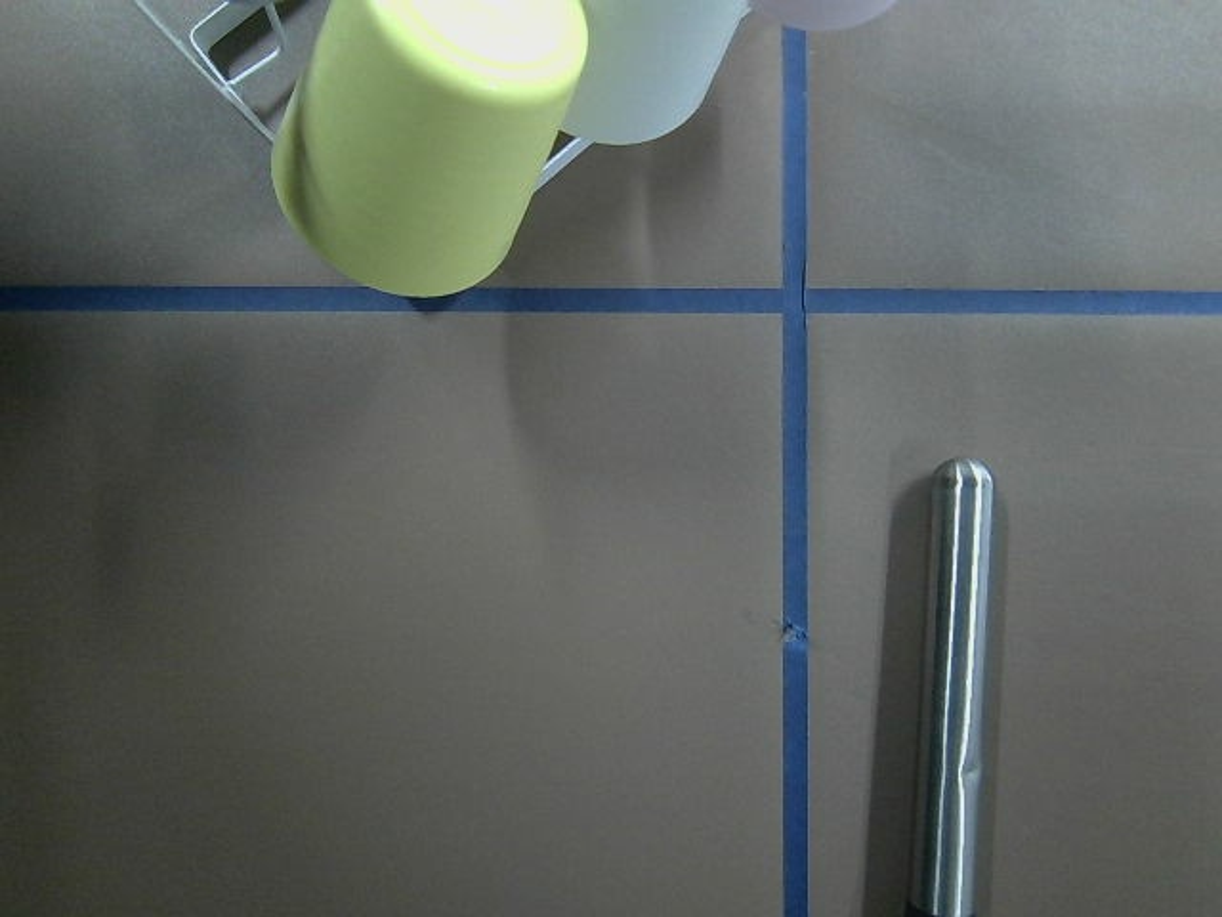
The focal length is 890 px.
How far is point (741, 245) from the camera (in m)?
0.356
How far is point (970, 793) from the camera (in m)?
0.336
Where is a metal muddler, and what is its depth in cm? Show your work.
Position in the image: (961, 533)
Opposite edges: (926, 686), (983, 690)
Apparent span = sqrt((983 - 926)**2 + (690 - 686)**2) = 57 px
Actual span ~ 2.1 cm
Distance from the camera = focal length * actual span / apparent span = 890 * 2.1 / 57 = 32.8 cm
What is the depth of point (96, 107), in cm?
35.1
